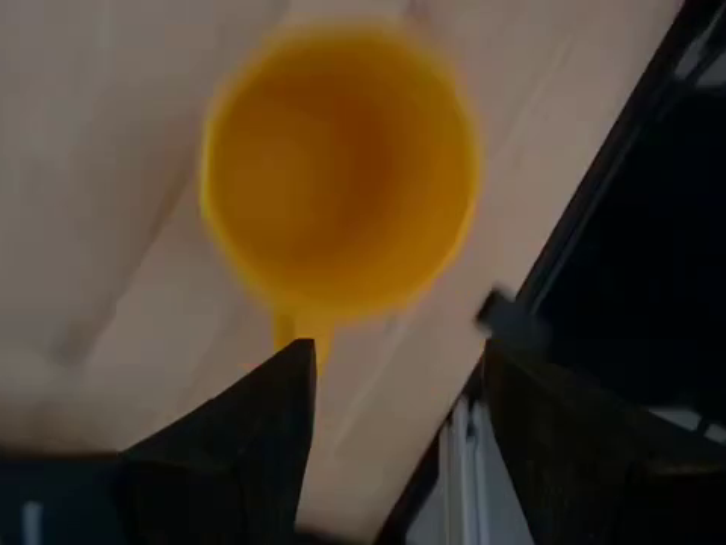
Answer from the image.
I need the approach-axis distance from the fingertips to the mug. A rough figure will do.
140 millimetres
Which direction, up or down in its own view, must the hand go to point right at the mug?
Up
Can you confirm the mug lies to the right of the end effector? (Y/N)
N
